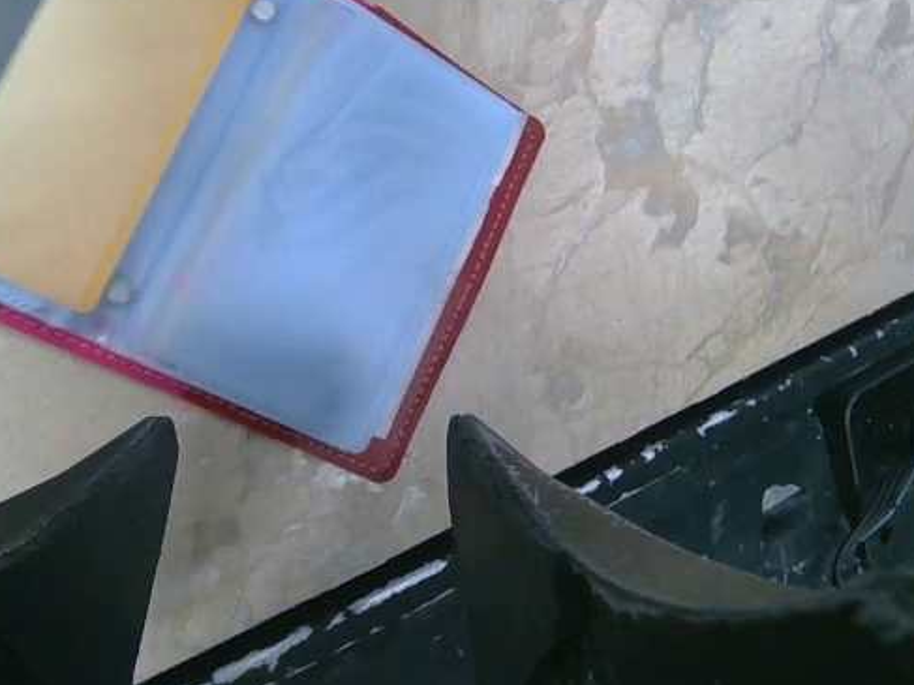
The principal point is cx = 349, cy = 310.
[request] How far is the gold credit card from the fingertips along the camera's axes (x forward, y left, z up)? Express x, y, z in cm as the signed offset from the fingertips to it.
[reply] (-0.6, 5.5, 6.6)
